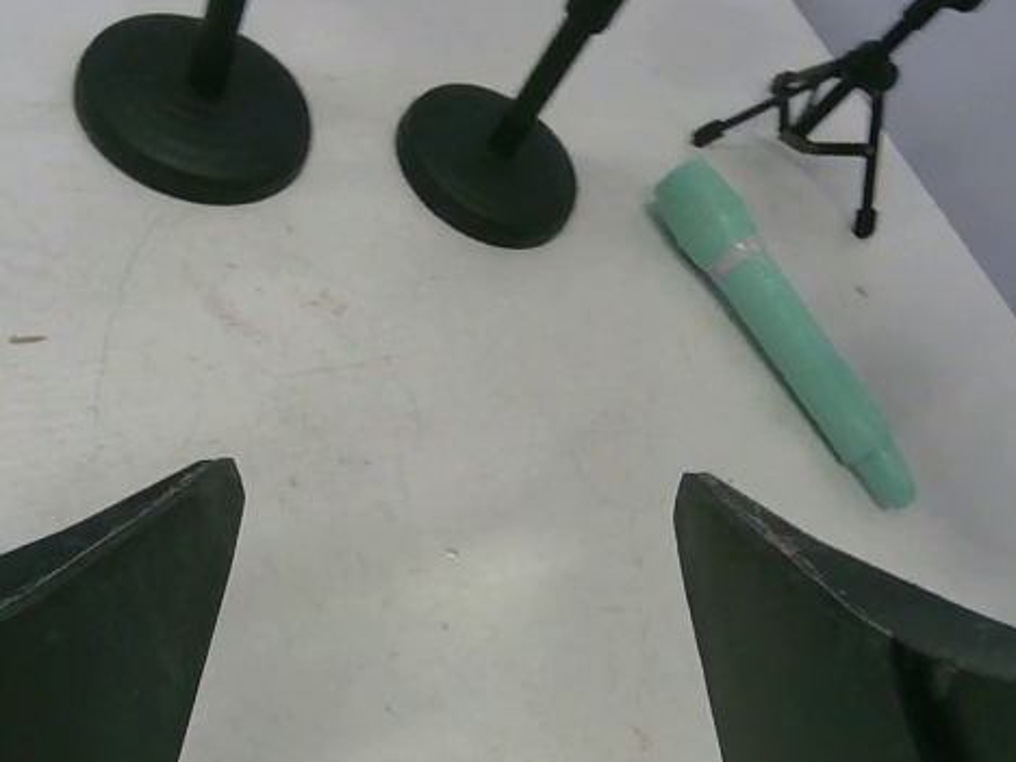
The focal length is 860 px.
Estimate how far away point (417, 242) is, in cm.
43.3
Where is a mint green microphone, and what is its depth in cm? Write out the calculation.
Location: (706, 216)
Edge pixels: (675, 173), (907, 505)
Size in pixels = sqrt((907 - 675)^2 + (505 - 173)^2) = 405 px
Actual size ≈ 23.0 cm
Depth = focal length * actual size / size in pixels = 860 * 23.0 / 405 = 48.8 cm
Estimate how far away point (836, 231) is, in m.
0.626
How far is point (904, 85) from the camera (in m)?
0.770
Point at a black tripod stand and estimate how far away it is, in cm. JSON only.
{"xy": [865, 72], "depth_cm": 57.1}
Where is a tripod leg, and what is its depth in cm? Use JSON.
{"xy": [865, 224], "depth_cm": 62.7}
